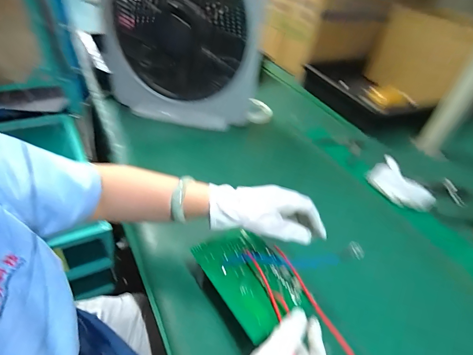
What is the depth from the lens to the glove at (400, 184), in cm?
66.7
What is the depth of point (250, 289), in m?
0.399
